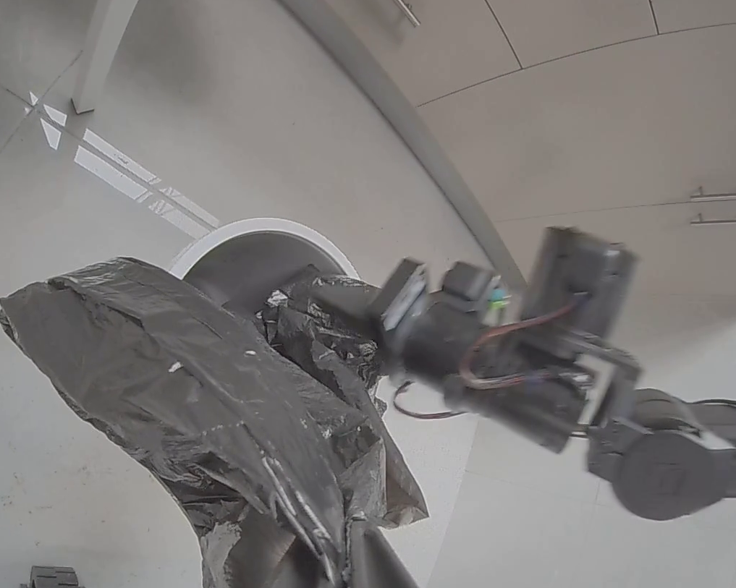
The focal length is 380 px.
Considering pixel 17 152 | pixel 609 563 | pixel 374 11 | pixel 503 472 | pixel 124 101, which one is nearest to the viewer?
pixel 17 152

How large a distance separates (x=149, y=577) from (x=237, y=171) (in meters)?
0.62

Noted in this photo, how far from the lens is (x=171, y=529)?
0.43 m

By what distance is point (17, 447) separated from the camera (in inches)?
11.66

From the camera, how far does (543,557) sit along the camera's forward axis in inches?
31.50

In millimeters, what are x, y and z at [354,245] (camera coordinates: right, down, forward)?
(-25, -95, 731)

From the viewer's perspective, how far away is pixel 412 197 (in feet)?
2.88

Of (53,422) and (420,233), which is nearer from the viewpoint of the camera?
(53,422)

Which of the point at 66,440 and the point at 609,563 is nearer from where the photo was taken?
the point at 66,440

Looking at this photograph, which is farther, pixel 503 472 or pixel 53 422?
pixel 503 472

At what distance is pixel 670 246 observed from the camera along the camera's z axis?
75.7 centimetres

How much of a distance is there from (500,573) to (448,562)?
0.16 m

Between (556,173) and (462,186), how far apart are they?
0.26 metres

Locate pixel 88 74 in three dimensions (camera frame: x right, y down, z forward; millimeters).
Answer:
(-286, -240, 302)

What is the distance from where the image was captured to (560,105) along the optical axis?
23.18 inches

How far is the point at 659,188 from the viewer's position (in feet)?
2.11

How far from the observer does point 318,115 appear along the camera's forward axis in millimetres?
671

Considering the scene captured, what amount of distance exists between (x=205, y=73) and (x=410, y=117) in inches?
17.48

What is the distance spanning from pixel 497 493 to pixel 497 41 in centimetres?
108.3

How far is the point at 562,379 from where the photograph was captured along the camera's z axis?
201 mm

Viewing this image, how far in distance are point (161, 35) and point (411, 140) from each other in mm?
572

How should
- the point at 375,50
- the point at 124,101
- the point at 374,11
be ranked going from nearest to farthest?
the point at 124,101
the point at 374,11
the point at 375,50

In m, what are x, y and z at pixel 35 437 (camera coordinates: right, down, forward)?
(-0.383, 0.160, 0.314)
